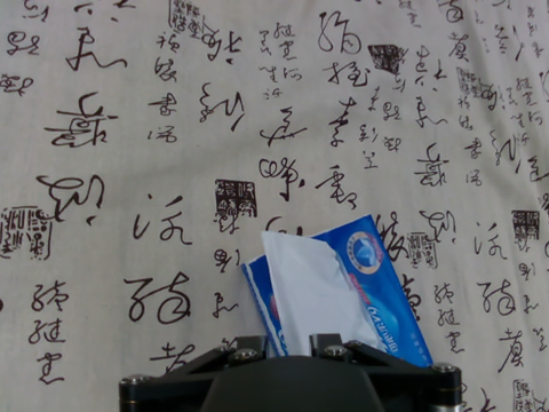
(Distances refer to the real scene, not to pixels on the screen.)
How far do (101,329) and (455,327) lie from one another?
0.917 feet

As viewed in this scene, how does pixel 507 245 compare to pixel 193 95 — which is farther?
pixel 507 245

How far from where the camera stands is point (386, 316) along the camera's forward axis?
0.343m

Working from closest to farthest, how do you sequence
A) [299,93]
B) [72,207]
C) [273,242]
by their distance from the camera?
1. [273,242]
2. [72,207]
3. [299,93]

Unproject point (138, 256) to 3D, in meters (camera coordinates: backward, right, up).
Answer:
(-0.334, -0.087, -0.033)

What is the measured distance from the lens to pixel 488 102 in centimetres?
52.7

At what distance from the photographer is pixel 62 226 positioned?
32.0cm

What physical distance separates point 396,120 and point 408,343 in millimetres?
212

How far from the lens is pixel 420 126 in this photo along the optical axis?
0.479 metres

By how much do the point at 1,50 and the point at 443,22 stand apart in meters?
0.412

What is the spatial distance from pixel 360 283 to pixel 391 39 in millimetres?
264

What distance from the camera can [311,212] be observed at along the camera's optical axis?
401mm

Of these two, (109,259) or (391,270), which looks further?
(391,270)

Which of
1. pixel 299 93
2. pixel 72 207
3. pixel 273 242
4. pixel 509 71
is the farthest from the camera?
pixel 509 71

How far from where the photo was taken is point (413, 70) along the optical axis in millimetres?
493

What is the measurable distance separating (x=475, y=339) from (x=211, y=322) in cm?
23.2

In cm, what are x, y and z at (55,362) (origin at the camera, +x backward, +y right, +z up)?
(-29.6, -12.3, -8.8)

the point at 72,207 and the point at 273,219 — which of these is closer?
the point at 72,207

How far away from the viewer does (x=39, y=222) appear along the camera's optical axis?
0.314 metres

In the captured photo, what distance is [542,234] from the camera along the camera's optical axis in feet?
1.658

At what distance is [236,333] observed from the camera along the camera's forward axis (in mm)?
345

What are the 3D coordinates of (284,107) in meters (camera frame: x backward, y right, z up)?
(-0.415, 0.008, 0.079)

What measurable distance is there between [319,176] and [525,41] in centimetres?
35.5
